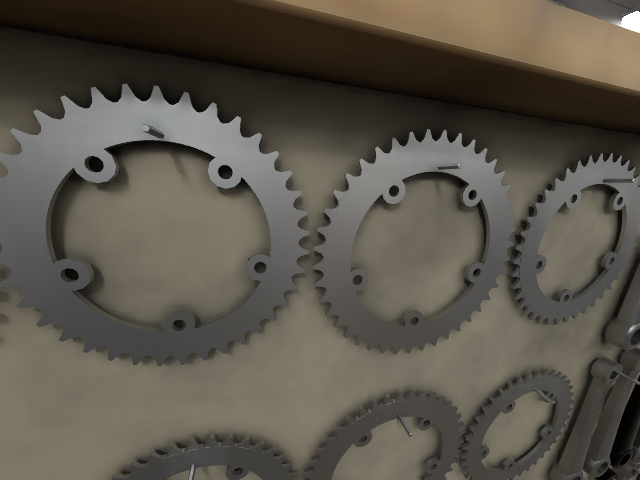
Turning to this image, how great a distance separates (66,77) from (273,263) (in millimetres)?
134

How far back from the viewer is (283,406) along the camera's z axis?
19.0cm

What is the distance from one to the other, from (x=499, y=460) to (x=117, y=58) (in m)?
0.52

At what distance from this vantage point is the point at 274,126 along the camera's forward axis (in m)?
0.14

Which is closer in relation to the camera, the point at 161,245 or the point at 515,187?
the point at 161,245

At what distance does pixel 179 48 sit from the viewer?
4.59 inches

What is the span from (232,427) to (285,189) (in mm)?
185

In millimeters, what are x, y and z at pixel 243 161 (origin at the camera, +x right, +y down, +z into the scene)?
(-43, -44, 134)

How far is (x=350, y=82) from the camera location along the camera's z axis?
0.14 metres

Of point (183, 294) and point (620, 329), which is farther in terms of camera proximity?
point (620, 329)

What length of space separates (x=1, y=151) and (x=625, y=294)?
54.5cm

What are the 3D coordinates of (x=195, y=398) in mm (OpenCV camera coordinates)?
(-88, 112, 169)

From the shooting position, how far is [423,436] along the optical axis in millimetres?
245

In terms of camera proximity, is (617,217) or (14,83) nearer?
(14,83)

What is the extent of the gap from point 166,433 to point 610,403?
521 millimetres

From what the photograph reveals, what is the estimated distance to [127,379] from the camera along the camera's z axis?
0.15m

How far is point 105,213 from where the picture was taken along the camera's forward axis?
0.13 meters

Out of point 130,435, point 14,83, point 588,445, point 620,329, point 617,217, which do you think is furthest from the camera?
point 588,445

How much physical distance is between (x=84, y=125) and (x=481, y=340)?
332 mm

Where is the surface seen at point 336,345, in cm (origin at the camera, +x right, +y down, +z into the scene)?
(1.3, 8.4, 19.0)

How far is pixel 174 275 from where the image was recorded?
14.6cm

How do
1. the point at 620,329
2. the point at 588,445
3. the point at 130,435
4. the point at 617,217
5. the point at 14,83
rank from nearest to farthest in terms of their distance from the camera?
the point at 14,83 → the point at 130,435 → the point at 617,217 → the point at 620,329 → the point at 588,445

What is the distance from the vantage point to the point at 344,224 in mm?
159
